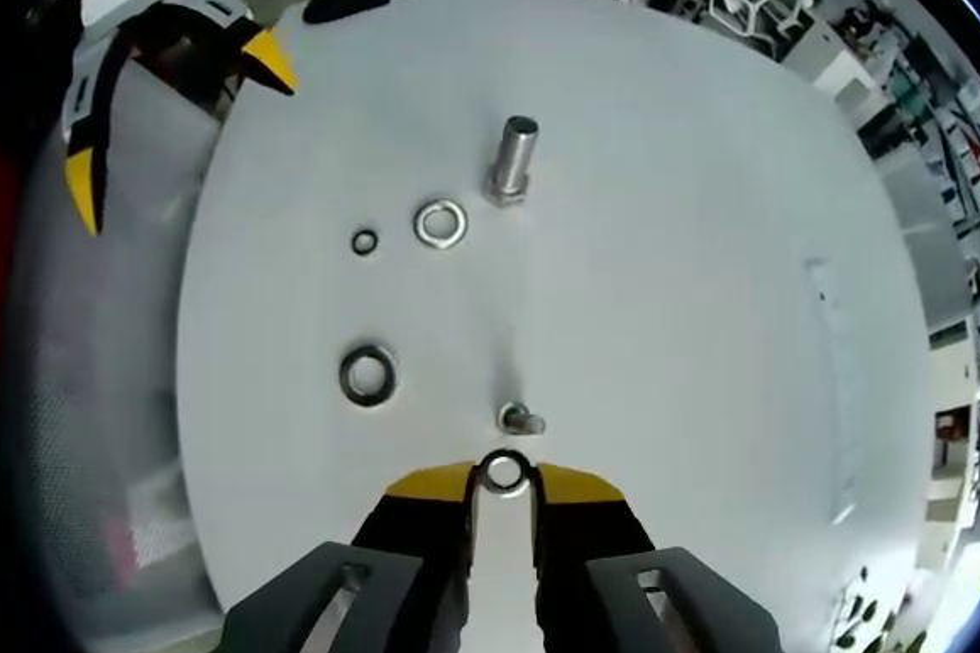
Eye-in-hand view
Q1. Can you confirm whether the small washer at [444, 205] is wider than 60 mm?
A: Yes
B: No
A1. B

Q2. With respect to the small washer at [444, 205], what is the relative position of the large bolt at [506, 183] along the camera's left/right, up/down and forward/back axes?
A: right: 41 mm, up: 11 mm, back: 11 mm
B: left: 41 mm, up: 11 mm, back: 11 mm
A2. A

